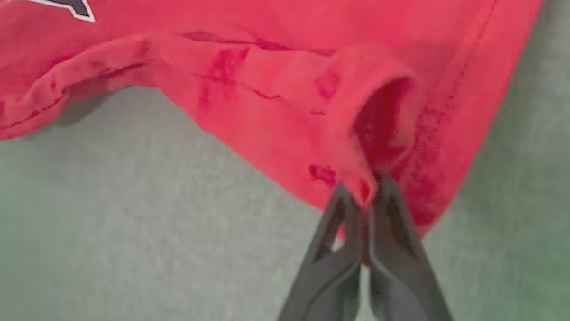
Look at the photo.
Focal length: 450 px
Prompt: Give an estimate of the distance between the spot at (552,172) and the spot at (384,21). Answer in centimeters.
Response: Estimated: 6.8 centimeters.

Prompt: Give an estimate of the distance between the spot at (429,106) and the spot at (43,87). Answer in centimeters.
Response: Estimated: 20.9 centimeters.

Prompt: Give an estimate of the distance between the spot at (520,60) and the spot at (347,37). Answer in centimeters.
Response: Estimated: 5.6 centimeters.

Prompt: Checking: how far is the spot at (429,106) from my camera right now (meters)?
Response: Close to 0.120 meters.

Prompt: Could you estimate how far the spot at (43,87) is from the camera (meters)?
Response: Roughly 0.247 meters from the viewpoint.

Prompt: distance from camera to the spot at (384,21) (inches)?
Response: It's about 5.4 inches away.

